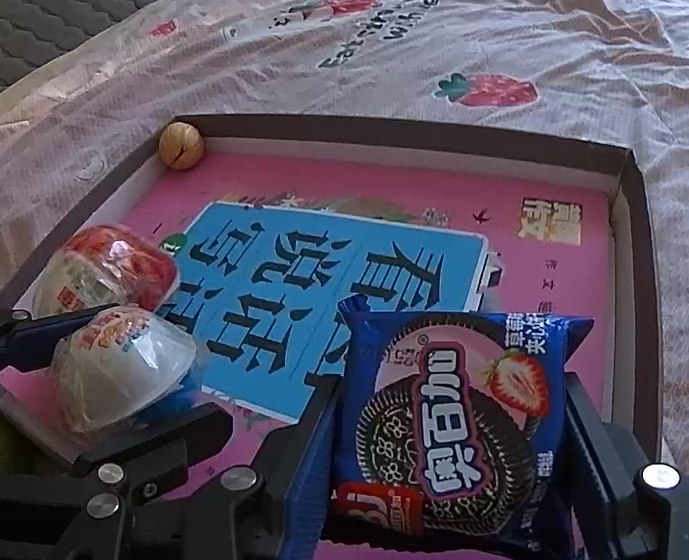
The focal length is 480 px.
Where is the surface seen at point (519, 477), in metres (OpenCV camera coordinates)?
(0.034, 0.041, 0.087)

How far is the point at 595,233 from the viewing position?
20.5cm

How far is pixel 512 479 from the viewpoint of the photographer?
8.7cm

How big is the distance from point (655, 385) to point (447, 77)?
11.71 inches

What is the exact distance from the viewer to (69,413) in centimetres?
13.1

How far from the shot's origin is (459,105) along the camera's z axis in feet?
1.048

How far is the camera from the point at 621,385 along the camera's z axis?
5.78 inches

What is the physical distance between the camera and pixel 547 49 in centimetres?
36.4

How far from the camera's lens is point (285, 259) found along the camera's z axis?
234mm

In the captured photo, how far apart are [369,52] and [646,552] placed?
0.424m

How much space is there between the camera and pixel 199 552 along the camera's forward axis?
6.3 cm

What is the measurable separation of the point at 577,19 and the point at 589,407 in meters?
0.471

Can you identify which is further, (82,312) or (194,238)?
(194,238)

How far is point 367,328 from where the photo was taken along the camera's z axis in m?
0.117

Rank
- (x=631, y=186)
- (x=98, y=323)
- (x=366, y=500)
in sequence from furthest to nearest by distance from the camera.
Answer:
(x=631, y=186), (x=98, y=323), (x=366, y=500)

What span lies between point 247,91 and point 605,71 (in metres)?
0.307

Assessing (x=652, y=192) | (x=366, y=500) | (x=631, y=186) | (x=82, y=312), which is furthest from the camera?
(x=652, y=192)

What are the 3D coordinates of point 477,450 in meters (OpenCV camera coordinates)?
(0.027, 0.036, 0.093)

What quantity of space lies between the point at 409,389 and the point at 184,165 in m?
0.258

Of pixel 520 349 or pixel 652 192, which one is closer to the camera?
pixel 520 349

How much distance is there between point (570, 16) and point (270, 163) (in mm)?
368

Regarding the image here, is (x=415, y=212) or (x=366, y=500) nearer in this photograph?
(x=366, y=500)

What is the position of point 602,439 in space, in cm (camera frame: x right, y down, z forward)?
(4.9, 3.2, 8.1)
